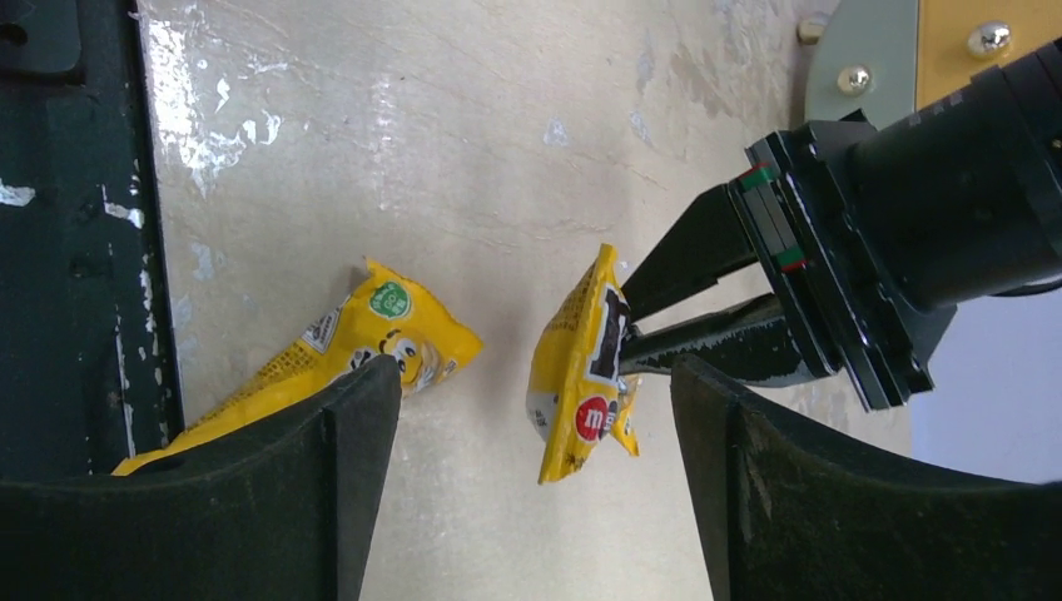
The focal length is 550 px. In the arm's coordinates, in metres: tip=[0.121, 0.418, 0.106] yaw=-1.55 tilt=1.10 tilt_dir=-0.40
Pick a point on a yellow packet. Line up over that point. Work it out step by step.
Yellow packet: at (392, 322)
Going straight down, the gripper lands at: (417, 358)
Offset right in the image ≈ -0.011 m
Offset up in the image ≈ 0.013 m
Image right, in the arm's axes = (cos(yaw), sin(yaw)) = (cos(-1.55), sin(-1.55)) = (0.021, -1.000)
Image up, in the arm's axes = (-sin(yaw), cos(yaw)) = (1.000, 0.021)
Move = offset right × image right + offset up × image up = -0.011 × (0.021, -1.000) + 0.013 × (1.000, 0.021) = (0.013, 0.011) m
New position = tip + move = (0.121, 0.418) + (0.013, 0.011) = (0.134, 0.429) m
Length of the move = √(0.013² + 0.011²) = 0.017 m
Lined up before the move (within 0.02 m)? 0.017 < 0.02, so yes
